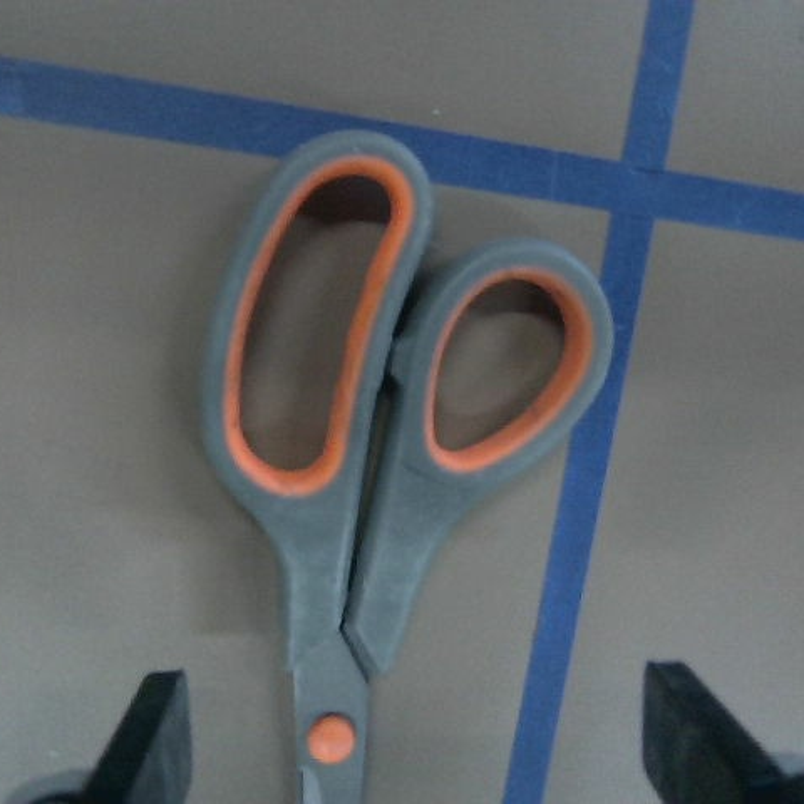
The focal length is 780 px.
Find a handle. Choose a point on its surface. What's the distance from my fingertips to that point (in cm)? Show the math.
Where the fingertips would meet: pixel (411, 685), depth ≈ 16.0 cm
Handle: pixel (304, 506), depth ≈ 15.2 cm
Ahead = object depth - fingertip depth = 15.2 - 16.0 = -0.8 cm
Right of the fingertips ≈ -2.2 cm
Down from the fingertips ≈ -3.8 cm
Total distance = √(ahead² + right² + down²) = √((-0.8)² + (-2.2)² + (-3.8)²) = 4.5 cm
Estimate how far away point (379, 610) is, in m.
0.157
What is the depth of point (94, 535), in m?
0.155
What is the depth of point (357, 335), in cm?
15.1
